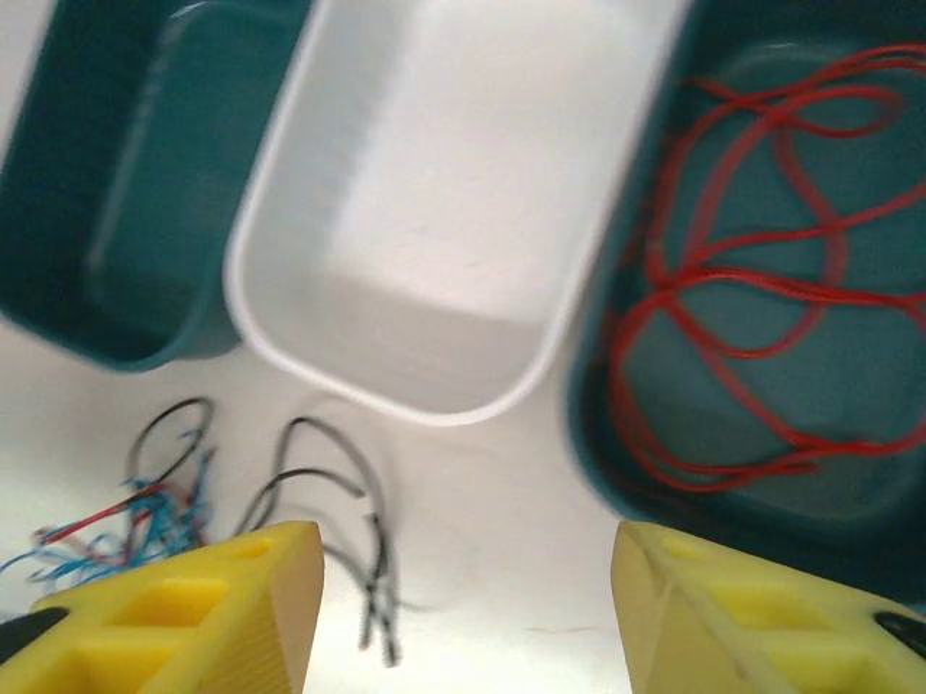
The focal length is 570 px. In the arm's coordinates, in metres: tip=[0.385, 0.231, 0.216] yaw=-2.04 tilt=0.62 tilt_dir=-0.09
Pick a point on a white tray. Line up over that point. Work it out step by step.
White tray: at (452, 138)
Where the gripper would land: (566, 454)
Error right in the image ≈ -0.059 m
Error up in the image ≈ 0.170 m
Image right, in the arm's axes = (cos(yaw), sin(yaw)) = (cos(-2.04), sin(-2.04)) = (-0.452, -0.892)
Image up, in the arm's axes = (-sin(yaw), cos(yaw)) = (0.892, -0.452)
Move = error right × image right + error up × image up = -0.059 × (-0.452, -0.892) + 0.170 × (0.892, -0.452) = (0.178, -0.024) m
Target = tip + move = (0.385, 0.231) + (0.178, -0.024) = (0.563, 0.207) m
Length of the move = √(0.178² + (-0.024)²) = 0.180 m
Lined up to begin with (within 0.02 m)? 0.180 ≥ 0.02, so no
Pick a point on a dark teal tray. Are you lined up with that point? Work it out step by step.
Dark teal tray: at (152, 93)
Where the gripper would land: (566, 454)
Error right in the image ≈ -0.264 m
Error up in the image ≈ 0.226 m
Image right, in the arm's axes = (cos(yaw), sin(yaw)) = (cos(-2.04), sin(-2.04)) = (-0.452, -0.892)
Image up, in the arm's axes = (-sin(yaw), cos(yaw)) = (0.892, -0.452)
Move = error right × image right + error up × image up = -0.264 × (-0.452, -0.892) + 0.226 × (0.892, -0.452) = (0.321, 0.133) m
Target = tip + move = (0.385, 0.231) + (0.321, 0.133) = (0.706, 0.364) m
Length of the move = √(0.321² + 0.133²) = 0.347 m
Lined up (within 0.02 m)? 0.347 ≥ 0.02, so no
